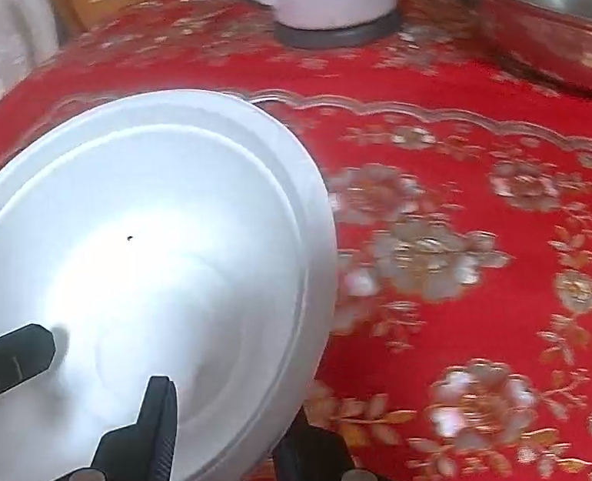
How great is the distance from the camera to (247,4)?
1.830 feet

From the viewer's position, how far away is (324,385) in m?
0.208

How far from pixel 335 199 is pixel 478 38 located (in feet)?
0.834

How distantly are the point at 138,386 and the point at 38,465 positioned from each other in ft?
0.155

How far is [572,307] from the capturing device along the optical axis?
20.9 cm

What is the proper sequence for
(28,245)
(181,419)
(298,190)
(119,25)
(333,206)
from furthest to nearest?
(119,25) > (333,206) > (28,245) > (181,419) > (298,190)

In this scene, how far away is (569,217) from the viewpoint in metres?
0.246

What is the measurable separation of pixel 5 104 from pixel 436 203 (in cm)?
55.8

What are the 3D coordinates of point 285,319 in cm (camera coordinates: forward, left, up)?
(13.8, 0.3, -2.3)

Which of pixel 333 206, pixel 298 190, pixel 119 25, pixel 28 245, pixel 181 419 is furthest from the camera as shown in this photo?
pixel 119 25

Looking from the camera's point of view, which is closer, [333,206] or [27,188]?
[27,188]

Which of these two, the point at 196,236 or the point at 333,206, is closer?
the point at 196,236

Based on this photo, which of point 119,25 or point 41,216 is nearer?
point 41,216

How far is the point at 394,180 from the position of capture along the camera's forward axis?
289 mm

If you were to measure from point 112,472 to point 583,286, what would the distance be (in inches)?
9.11

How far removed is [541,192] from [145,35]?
51.0 centimetres

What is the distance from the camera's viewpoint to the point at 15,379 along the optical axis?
0.135m

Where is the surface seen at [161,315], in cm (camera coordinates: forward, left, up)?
(17.1, 5.0, -2.8)

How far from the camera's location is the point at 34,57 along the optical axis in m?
0.763

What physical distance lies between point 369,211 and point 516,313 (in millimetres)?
104

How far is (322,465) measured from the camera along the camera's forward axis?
86 millimetres

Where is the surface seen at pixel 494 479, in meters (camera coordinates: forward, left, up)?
(0.165, -0.085, -0.094)

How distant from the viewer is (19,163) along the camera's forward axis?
163 millimetres
